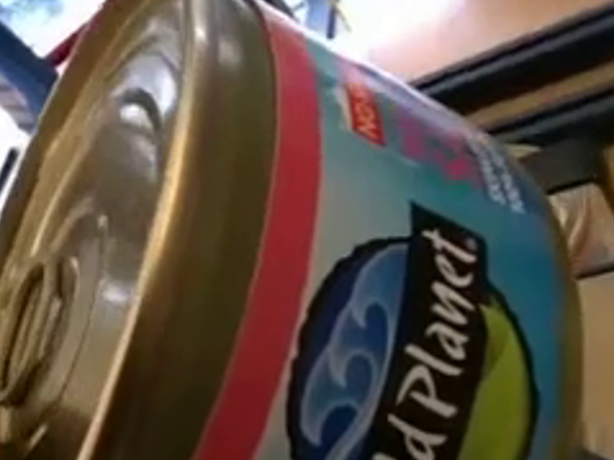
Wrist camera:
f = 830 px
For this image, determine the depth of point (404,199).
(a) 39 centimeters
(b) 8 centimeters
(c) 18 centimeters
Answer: (b)
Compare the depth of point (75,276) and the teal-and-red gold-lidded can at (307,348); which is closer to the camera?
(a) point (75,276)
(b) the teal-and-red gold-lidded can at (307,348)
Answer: (b)
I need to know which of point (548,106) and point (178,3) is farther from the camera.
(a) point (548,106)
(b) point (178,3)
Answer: (a)
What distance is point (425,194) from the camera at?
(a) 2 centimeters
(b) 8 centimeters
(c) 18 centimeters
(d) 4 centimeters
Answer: (b)
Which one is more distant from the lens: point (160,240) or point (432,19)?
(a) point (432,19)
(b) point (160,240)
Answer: (a)
